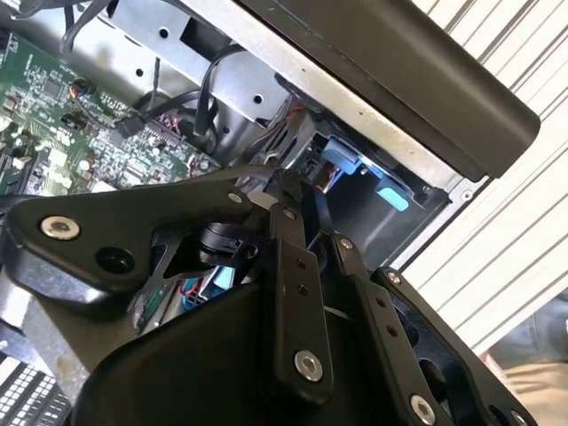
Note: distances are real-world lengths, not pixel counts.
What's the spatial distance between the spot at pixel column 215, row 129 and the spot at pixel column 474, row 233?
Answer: Roughly 27.3 centimetres
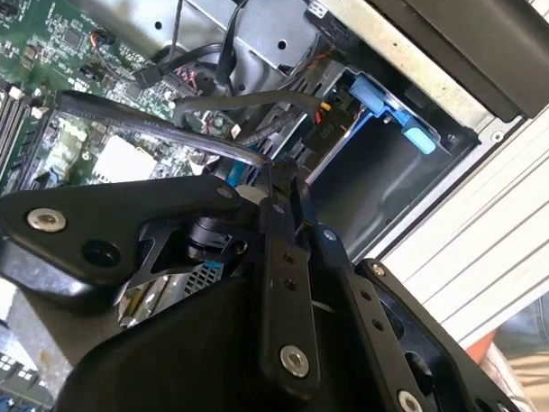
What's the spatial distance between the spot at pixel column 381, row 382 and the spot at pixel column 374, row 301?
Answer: Roughly 2.6 centimetres
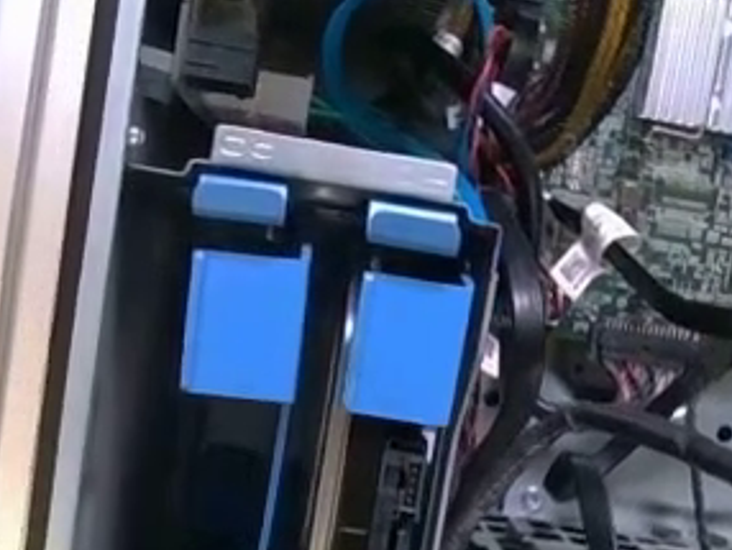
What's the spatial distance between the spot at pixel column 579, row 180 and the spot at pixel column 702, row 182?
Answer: Roughly 4.0 centimetres
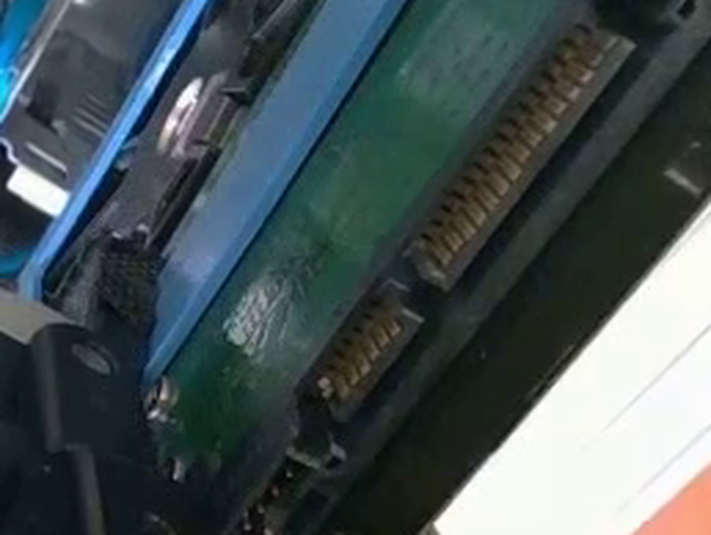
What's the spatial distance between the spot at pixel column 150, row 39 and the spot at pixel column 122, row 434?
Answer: Roughly 16.7 centimetres
